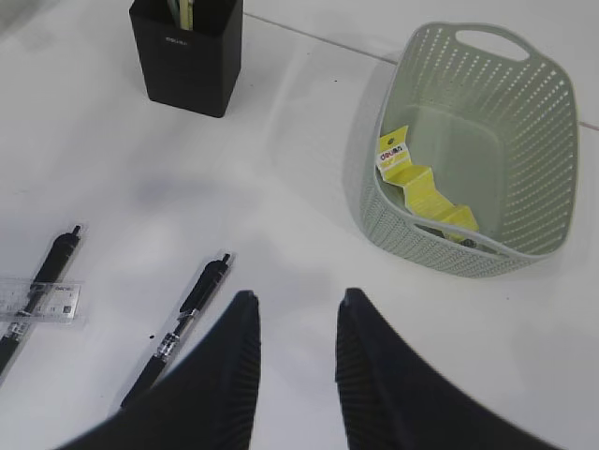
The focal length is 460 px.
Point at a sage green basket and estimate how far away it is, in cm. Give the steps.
Position in the image: (551, 121)
Edges: (441, 271), (490, 26)
Size in the image = √((490 − 441)² + (271 − 26)²) = 250 px
Physical size ≈ 23.6 cm
Distance from the camera = focal length × physical size / size in the image = 460 × 23.6 / 250 = 43.4 cm
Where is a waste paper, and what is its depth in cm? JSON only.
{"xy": [421, 184], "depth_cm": 42.3}
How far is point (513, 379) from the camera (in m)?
0.37
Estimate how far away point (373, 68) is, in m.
0.50
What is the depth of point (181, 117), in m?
0.44
